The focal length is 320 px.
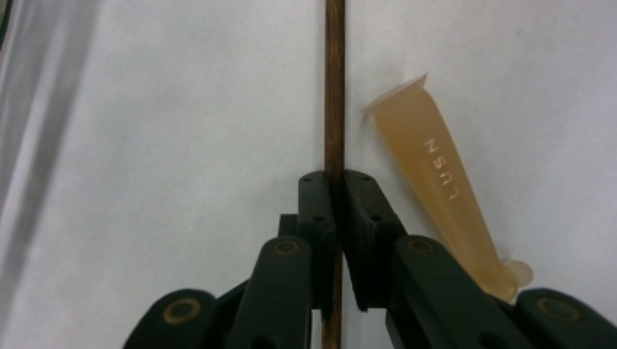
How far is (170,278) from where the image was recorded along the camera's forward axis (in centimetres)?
11.7

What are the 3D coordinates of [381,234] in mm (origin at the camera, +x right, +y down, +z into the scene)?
(16, 13, 71)

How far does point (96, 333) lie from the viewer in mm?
121

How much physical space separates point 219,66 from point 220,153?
0.095 ft

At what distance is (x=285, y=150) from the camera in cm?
10.8

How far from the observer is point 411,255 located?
0.064m

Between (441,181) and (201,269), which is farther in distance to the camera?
(201,269)

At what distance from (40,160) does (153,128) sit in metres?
0.043

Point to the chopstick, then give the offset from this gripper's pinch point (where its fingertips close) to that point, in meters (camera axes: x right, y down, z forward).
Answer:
[335,87], offset (-0.001, -0.036, -0.011)

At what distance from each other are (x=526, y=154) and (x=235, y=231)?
0.103 meters

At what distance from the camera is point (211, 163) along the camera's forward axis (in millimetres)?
109

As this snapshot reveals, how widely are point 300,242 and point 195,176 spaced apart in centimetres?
5.6

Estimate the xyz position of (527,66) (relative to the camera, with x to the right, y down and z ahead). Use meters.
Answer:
(0.070, -0.035, 0.101)

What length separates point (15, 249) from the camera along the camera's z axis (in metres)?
0.116

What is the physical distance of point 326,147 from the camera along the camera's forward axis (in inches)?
4.13

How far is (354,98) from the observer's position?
104mm
